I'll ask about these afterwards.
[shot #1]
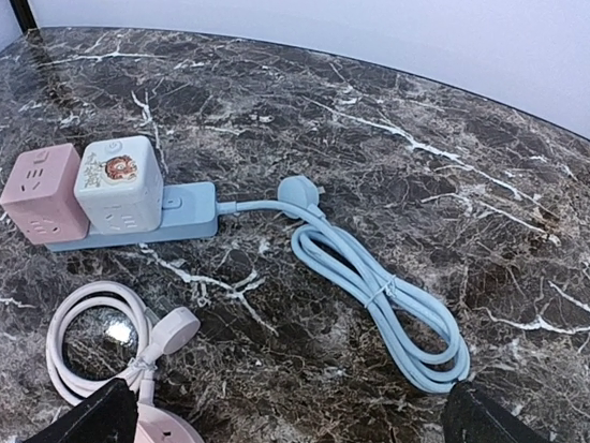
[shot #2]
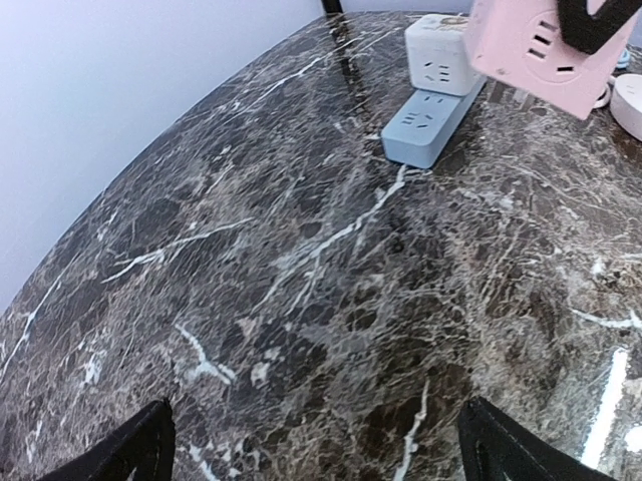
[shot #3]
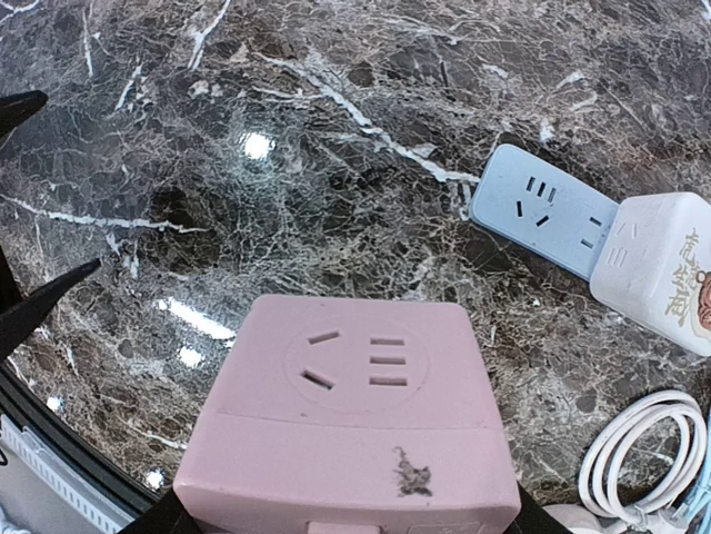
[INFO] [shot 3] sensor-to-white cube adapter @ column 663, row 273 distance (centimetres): 11.1
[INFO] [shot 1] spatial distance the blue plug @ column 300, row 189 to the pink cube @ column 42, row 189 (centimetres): 21.0
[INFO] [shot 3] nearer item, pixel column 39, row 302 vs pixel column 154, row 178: pixel column 39, row 302
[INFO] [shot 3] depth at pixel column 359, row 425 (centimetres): 6.3
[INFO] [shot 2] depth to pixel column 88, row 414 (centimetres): 20.9
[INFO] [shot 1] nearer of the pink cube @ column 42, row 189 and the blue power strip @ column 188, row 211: pink cube
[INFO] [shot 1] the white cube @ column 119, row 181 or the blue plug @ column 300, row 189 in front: white cube
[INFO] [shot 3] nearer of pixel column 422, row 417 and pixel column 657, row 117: pixel column 422, row 417
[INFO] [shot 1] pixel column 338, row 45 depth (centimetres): 50.6
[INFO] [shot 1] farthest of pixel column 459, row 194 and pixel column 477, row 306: pixel column 459, row 194
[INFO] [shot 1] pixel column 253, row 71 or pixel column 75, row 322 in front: pixel column 75, row 322
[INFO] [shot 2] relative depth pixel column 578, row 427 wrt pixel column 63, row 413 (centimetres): -9.2
